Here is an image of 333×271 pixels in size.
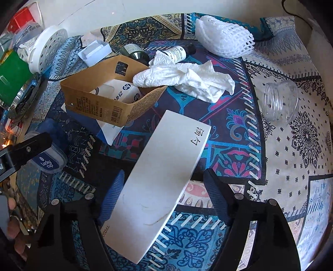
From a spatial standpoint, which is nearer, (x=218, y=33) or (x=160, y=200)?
(x=160, y=200)

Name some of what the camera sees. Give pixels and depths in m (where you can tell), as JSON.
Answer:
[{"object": "crumpled white tissue", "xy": [187, 79], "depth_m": 0.109}, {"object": "brown carton", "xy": [108, 100], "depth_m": 0.087}, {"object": "long white box", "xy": [160, 183], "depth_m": 0.099}, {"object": "clear jar", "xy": [279, 103]}, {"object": "foam net", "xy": [224, 40]}, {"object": "small white-labelled bottle", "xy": [177, 53], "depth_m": 0.155}]

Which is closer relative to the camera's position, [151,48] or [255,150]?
[255,150]

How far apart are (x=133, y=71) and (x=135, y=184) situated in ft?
0.376

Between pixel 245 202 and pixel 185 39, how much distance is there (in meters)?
0.285

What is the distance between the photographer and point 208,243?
8.3cm

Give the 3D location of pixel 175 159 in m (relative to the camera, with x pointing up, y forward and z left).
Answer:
(-0.018, 0.105, -0.010)

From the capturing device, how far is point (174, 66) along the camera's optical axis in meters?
0.123

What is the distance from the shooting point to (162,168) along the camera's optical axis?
0.340ft

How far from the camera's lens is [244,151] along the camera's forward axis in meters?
0.111

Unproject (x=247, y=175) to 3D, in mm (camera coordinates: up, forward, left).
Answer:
(-37, 101, -82)

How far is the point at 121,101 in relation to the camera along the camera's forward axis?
0.393 feet

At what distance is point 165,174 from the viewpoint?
0.101 m

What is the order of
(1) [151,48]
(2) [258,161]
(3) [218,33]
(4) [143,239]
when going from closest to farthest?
(4) [143,239], (2) [258,161], (3) [218,33], (1) [151,48]

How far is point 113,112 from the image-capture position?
9.9cm

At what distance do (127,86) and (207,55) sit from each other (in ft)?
0.488

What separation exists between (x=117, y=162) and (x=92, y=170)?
35 millimetres

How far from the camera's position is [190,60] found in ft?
0.569
